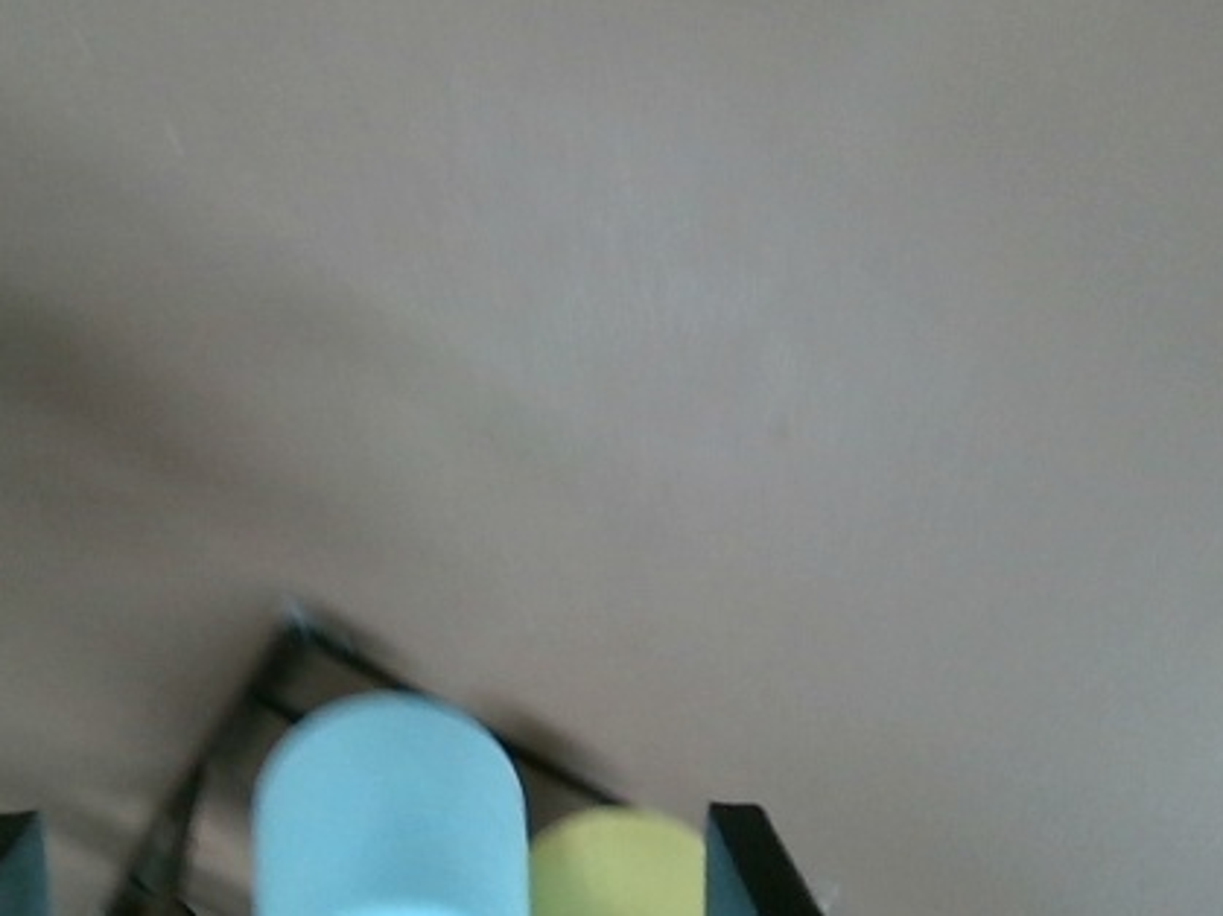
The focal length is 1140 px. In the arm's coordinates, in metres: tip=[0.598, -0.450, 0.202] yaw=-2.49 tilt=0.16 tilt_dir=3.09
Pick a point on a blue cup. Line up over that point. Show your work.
Blue cup: pixel (389, 885)
Spot straight below the gripper: (341, 469)
Gap right in the image ≈ 0.004 m
Gap up in the image ≈ -0.057 m
Image right, in the arm's axes = (cos(yaw), sin(yaw)) = (cos(-2.49), sin(-2.49)) = (-0.795, -0.606)
Image up, in the arm's axes = (-sin(yaw), cos(yaw)) = (0.606, -0.795)
Move = gap right × image right + gap up × image up = 0.004 × (-0.795, -0.606) + (-0.057) × (0.606, -0.795) = (-0.038, 0.043) m
Target = tip + move = (0.598, -0.450) + (-0.038, 0.043) = (0.560, -0.407) m
Length of the move = √((-0.038)² + 0.043²) = 0.057 m
Lined up already (within 0.02 m)? 0.057 ≥ 0.02, so no
